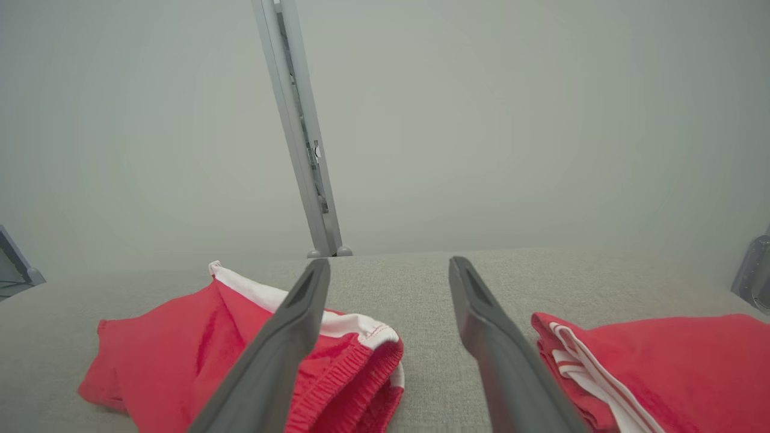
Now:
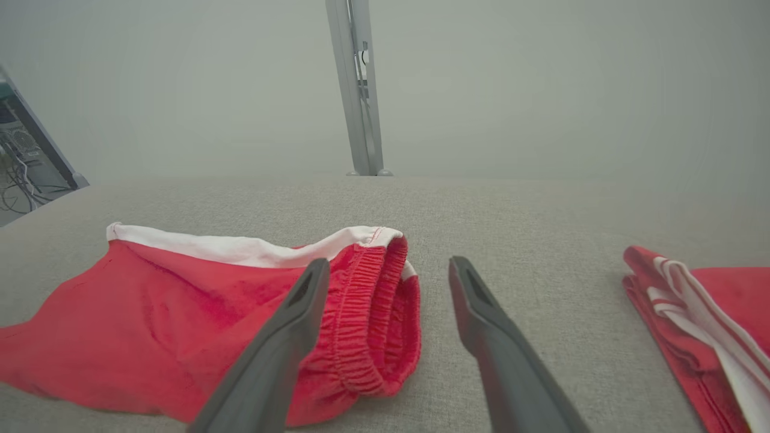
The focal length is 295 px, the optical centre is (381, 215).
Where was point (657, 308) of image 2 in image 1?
[561, 370]
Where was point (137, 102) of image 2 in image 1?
[99, 197]
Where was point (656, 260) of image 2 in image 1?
[550, 325]
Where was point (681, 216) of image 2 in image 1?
[596, 273]
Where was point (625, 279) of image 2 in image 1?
[538, 343]
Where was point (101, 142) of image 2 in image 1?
[59, 237]
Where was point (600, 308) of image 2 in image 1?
hidden
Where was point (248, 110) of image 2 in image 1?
[208, 199]
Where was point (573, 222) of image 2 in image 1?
[499, 289]
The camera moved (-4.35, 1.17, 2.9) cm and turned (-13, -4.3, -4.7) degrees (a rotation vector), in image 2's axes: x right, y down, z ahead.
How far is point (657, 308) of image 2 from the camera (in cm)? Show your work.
In image 1: (561, 370)
Lens distortion: too large to triangulate
Estimated depth ≈ 17.7 cm
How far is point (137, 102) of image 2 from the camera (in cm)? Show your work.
In image 1: (99, 197)
Lens distortion: too large to triangulate
Estimated depth ≈ 72.0 cm
